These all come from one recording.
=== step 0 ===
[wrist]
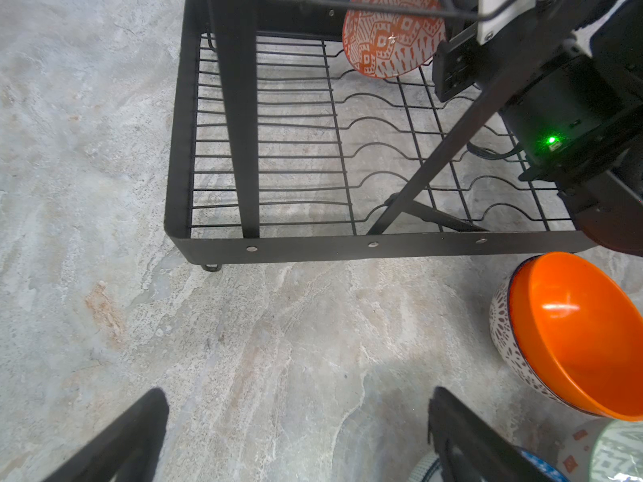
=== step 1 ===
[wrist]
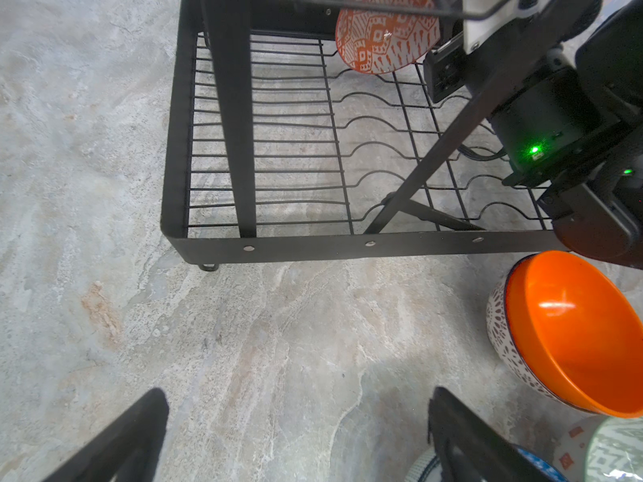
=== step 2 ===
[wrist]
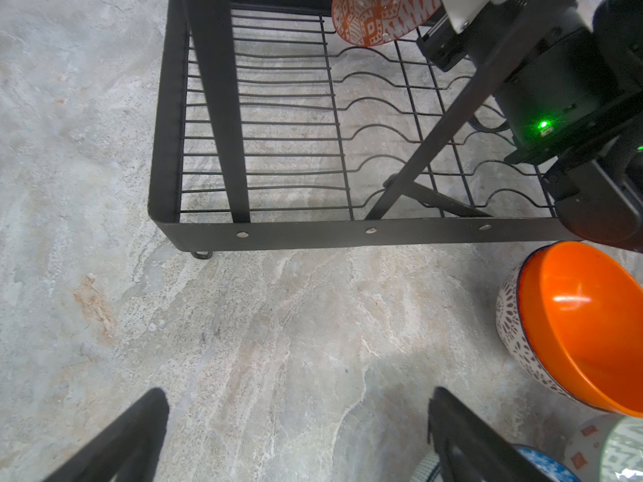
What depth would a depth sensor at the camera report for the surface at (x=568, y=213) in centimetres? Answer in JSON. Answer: {"result_cm": 21.1}
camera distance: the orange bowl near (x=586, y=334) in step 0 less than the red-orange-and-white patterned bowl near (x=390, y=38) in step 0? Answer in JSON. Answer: {"result": true}
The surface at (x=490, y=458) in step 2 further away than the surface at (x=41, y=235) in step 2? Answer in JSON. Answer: {"result": false}
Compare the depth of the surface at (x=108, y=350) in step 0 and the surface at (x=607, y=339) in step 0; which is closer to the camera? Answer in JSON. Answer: {"result": "surface at (x=108, y=350) in step 0"}
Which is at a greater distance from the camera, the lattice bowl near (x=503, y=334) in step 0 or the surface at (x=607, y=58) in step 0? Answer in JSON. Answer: {"result": "lattice bowl near (x=503, y=334) in step 0"}
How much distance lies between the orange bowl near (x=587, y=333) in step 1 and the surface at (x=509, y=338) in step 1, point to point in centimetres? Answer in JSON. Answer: {"result_cm": 9.2}
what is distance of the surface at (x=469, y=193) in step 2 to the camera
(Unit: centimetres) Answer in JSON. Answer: {"result_cm": 31.2}
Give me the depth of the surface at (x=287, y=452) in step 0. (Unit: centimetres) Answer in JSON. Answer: {"result_cm": 20.5}
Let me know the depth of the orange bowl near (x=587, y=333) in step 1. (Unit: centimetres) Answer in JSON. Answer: {"result_cm": 25.3}
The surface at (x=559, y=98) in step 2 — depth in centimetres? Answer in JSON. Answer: {"result_cm": 19.4}
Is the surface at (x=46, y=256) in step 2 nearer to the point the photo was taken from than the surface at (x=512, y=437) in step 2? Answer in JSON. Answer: {"result": true}
